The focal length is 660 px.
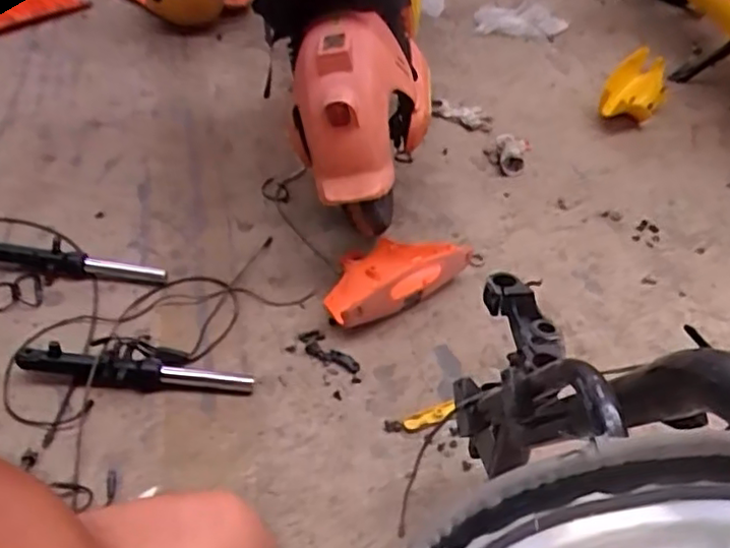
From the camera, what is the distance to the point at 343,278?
1.215 m

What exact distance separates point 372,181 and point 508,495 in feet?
2.577

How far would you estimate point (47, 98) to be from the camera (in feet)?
4.843

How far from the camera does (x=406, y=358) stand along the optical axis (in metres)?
1.105

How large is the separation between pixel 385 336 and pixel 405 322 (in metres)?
0.053

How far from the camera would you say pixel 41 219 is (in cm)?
129.2

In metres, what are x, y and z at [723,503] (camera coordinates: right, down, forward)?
(0.170, 0.109, 0.319)

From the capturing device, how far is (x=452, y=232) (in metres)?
1.371

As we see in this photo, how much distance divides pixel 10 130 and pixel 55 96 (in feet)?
0.555

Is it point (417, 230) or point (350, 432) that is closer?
point (350, 432)

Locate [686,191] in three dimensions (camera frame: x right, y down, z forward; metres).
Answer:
(0.762, -0.195, 1.599)

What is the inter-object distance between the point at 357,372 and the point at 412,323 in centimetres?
17.2

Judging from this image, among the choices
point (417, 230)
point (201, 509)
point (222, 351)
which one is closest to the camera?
point (201, 509)

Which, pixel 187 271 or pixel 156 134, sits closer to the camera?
pixel 187 271

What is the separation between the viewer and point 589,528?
0.326 m

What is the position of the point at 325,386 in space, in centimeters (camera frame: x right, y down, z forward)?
(-6.2, 17.9, 105.2)

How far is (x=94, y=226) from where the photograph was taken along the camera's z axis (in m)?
1.277

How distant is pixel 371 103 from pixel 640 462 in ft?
2.720

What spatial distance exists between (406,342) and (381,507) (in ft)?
1.061

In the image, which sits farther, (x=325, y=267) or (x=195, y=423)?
(x=325, y=267)

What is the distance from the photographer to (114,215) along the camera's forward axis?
130.1 centimetres

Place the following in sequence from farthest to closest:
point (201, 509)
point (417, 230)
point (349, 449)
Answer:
point (417, 230), point (349, 449), point (201, 509)

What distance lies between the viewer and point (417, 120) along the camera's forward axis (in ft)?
4.093
